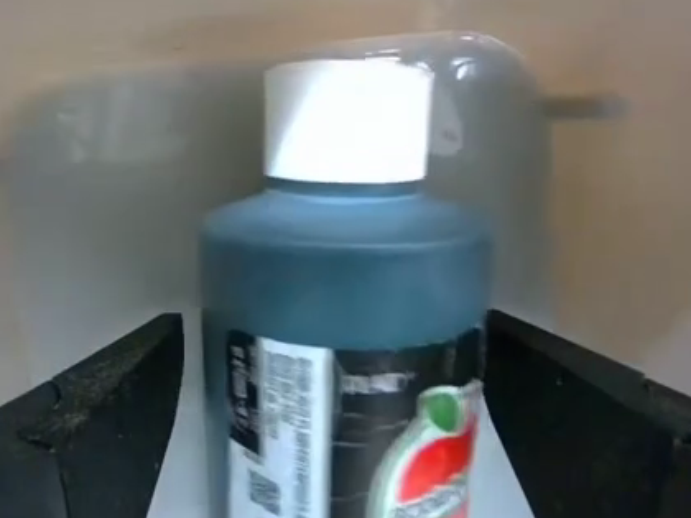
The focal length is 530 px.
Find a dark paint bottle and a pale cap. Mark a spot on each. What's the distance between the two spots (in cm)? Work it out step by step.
Dark paint bottle: at (344, 369), depth ~ 7.6 cm
Pale cap: at (349, 120), depth ~ 8.0 cm
Gap in the image plane ~ 3.6 cm
Depth gap = 8.0 - 7.6 = 0.4 cm
Total distance = sqrt(gap in the image plane**2 + depth gap**2) = sqrt(3.6**2 + 0.4**2) = 3.6 cm
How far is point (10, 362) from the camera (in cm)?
12.6
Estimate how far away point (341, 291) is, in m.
0.076
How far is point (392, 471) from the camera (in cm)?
7.8
